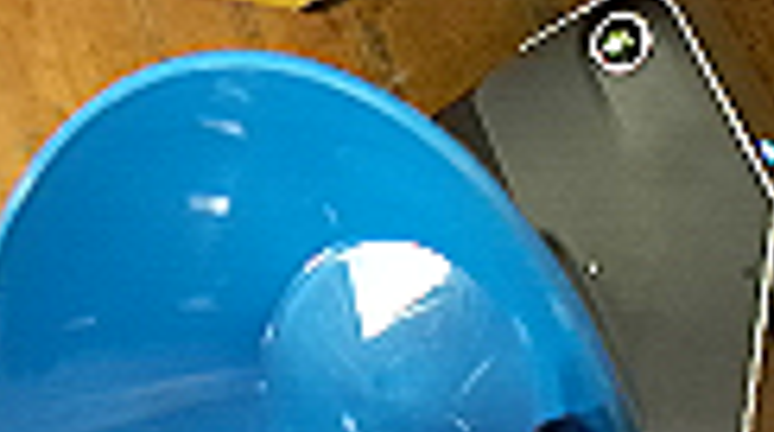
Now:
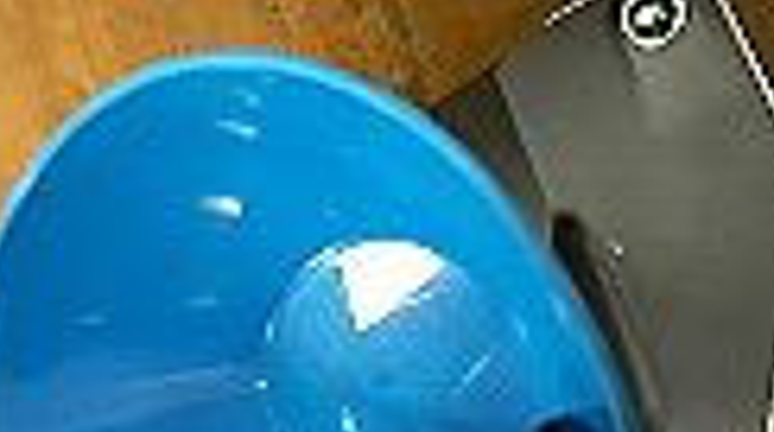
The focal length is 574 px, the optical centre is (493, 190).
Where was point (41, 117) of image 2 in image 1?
[21, 142]
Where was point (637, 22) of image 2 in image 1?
[605, 48]
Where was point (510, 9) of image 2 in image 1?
[488, 32]
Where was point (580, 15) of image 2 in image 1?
[554, 41]
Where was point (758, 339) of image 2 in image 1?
[728, 355]
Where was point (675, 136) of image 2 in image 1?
[645, 158]
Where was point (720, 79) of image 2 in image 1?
[685, 101]
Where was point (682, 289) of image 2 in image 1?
[655, 306]
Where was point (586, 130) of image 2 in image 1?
[560, 152]
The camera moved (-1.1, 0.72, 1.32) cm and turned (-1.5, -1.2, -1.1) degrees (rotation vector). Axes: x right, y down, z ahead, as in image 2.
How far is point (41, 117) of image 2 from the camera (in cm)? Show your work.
In image 1: (21, 142)
Lens distortion: small
Without the rotation = (21, 142) rotated by (1.5, 1.2, 1.1) degrees = (41, 119)
Disparity in y = 119 − 117 = 2 px, too small to triangulate
Depth ≈ 174.0 cm
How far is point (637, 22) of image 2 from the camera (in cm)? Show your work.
In image 1: (605, 48)
Lens distortion: small
Without the rotation = (605, 48) rotated by (1.5, 1.2, 1.1) degrees = (621, 34)
Disparity in x = 621 − 637 = -16 px
Pixels from centre = 621 − 493 = 128 px
Depth = (focal length × move right − pixels from centre × move ahead) / disparity = (574 × (-1.1) − 128 × 1.32) / (-16) = (-631.4 − 168.96) / (-16) = -800.36 / (-16) = 50.0 cm
